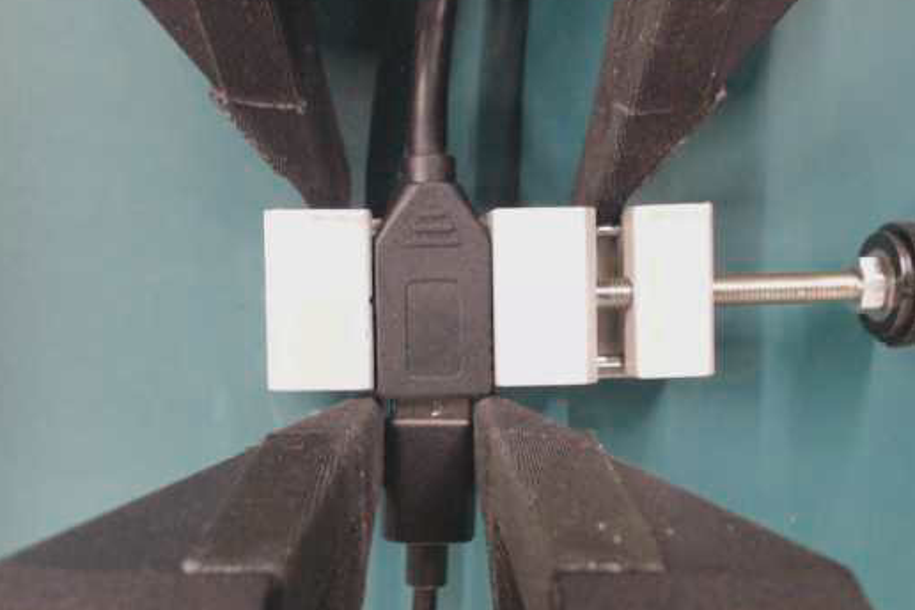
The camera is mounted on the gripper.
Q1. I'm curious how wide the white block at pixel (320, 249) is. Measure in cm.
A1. 1.2 cm

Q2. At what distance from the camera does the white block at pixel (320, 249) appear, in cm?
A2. 14.0 cm

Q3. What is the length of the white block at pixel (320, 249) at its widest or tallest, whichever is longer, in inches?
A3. 0.9 in

